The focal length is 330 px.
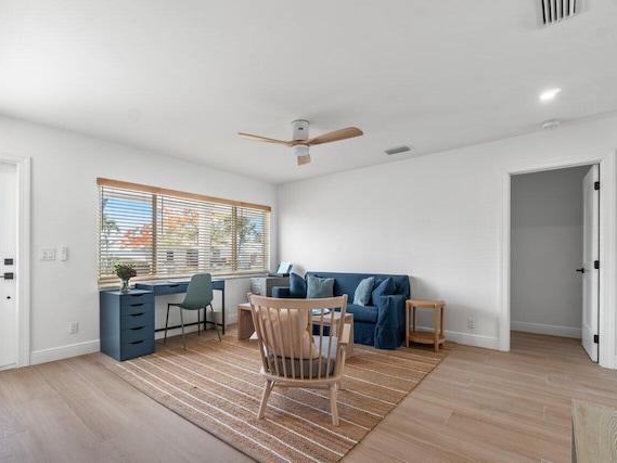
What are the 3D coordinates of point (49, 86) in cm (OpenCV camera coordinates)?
(-218, -122, 270)

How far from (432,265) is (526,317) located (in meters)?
1.79

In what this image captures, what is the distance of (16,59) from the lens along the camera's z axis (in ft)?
7.58

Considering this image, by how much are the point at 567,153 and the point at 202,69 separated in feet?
12.9

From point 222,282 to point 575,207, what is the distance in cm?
520

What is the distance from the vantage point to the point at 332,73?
101 inches

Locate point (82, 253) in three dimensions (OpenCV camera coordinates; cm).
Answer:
(-268, 26, 383)

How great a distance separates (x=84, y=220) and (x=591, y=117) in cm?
573

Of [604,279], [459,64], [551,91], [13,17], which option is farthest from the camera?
[604,279]

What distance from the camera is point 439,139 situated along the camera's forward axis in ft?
13.4

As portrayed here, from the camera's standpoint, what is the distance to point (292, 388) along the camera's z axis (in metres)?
2.90

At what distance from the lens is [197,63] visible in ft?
7.90

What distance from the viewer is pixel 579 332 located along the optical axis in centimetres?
460

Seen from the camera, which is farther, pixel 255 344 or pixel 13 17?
pixel 255 344

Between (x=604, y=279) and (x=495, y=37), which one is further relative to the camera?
(x=604, y=279)

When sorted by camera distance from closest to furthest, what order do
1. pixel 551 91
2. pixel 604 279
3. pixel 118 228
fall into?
1. pixel 551 91
2. pixel 604 279
3. pixel 118 228

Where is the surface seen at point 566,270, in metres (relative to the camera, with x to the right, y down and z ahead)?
(3.67, 0.56, 4.75)

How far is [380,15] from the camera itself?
6.39 feet

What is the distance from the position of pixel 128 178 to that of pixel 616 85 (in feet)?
17.1

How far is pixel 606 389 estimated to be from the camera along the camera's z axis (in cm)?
291

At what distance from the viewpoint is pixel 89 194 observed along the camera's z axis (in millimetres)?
3899

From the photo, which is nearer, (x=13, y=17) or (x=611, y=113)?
(x=13, y=17)

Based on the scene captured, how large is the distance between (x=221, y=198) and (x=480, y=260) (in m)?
3.99
